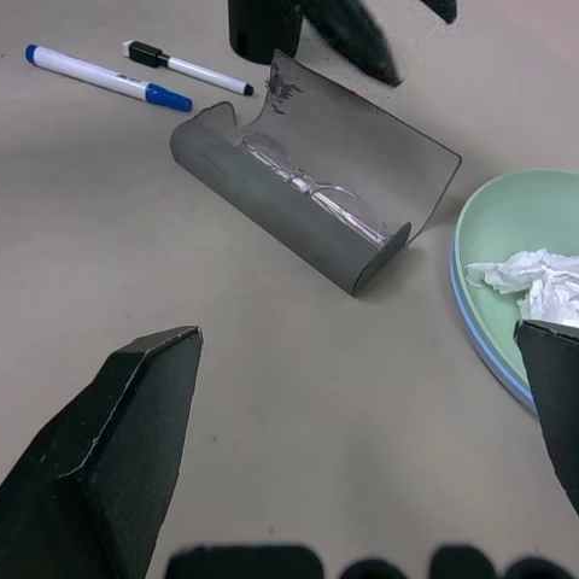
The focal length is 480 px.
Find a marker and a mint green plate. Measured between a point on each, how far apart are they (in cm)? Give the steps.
Marker: at (40, 57), depth ≈ 34.2 cm
Mint green plate: at (560, 211), depth ≈ 31.5 cm
Gap across the image ≈ 38.3 cm
Depth gap = 34.2 - 31.5 = 2.7 cm
Total distance = √(gap across the image² + depth gap²) = √(38.3² + 2.7²) = 38.4 cm
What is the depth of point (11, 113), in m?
0.314
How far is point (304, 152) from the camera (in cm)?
31.5
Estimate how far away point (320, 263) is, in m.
0.261
